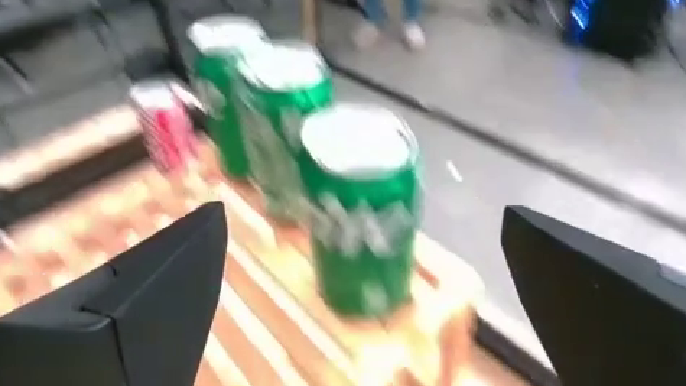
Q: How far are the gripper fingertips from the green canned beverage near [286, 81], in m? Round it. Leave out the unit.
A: 0.19
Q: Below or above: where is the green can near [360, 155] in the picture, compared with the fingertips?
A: Above
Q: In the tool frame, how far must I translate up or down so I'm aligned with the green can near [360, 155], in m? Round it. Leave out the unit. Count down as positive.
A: 0.03
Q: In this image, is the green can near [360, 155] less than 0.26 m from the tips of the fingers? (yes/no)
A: Yes
